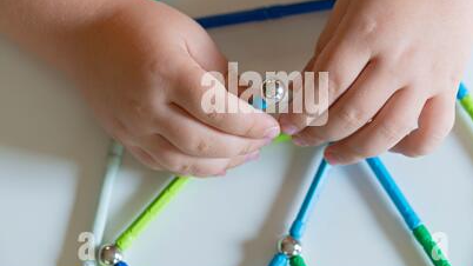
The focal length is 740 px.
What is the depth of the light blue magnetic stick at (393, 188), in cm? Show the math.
Edges: (371, 157), (417, 227)
Physical span ≈ 5.3 cm
Apparent span = √((417 - 371)² + (227 - 157)²) = 84 px
Distance = focal length · physical span / apparent span = 740 · 5.3 / 84 = 46.7 cm
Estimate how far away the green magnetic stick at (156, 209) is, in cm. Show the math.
Edges: (183, 176), (117, 248)
Physical span ≈ 6.2 cm
Apparent span = √((183 - 117)² + (248 - 176)²) = 98 px
Distance = focal length · physical span / apparent span = 740 · 6.2 / 98 = 46.8 cm
